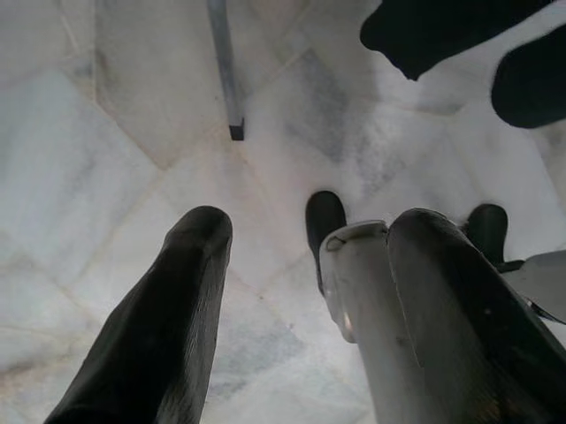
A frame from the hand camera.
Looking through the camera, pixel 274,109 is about 59.7 cm away.
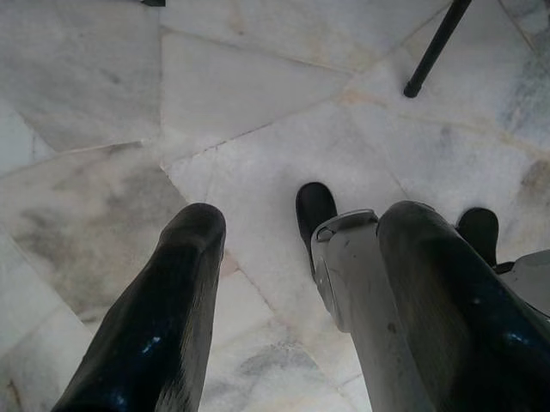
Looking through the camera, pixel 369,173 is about 61.5 cm away.
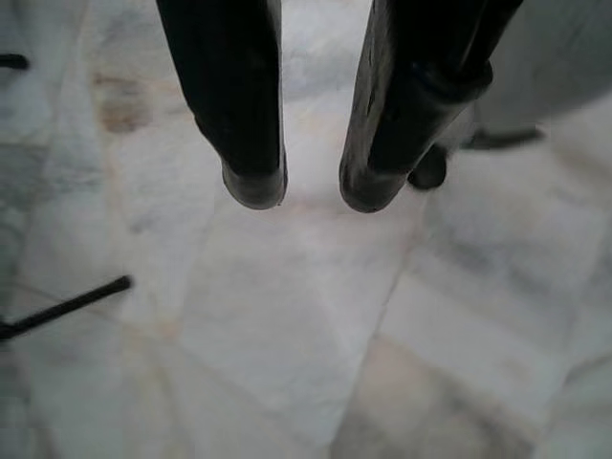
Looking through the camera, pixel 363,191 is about 8.9 cm away.
